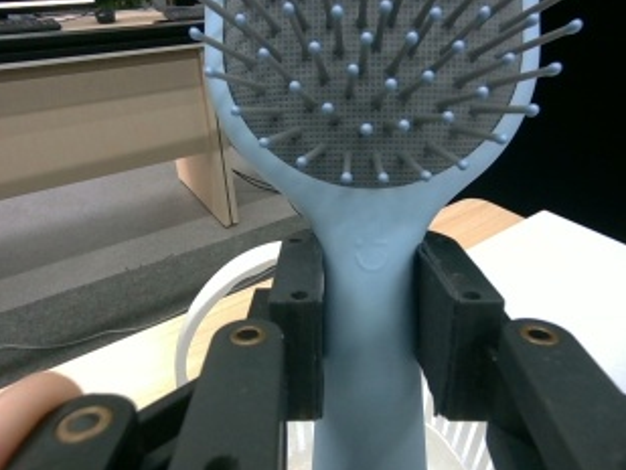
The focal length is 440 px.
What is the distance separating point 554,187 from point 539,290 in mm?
789

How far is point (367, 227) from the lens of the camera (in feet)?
0.291

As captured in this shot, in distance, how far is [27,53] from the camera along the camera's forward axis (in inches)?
32.16

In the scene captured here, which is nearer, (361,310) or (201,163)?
(361,310)

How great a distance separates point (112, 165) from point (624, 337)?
1.505 meters

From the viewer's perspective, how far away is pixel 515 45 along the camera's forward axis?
8.2 centimetres

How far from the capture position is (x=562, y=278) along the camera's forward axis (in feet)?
1.296

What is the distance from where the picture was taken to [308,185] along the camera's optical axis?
3.49 inches

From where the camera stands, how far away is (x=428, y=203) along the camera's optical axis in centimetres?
8.8

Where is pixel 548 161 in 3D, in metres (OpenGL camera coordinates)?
(0.571, 0.179, -1.040)

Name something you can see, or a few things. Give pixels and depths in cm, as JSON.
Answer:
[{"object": "pale blue handle", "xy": [367, 296], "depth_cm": 9.1}]

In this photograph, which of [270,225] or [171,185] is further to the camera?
[171,185]

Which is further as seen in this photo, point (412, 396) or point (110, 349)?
point (110, 349)

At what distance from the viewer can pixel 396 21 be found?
8.1 cm

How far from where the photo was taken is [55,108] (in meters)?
1.316

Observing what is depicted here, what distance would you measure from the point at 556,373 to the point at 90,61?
59.28 inches

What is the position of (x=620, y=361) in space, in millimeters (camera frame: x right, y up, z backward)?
(228, -94, -313)

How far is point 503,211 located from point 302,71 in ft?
1.693
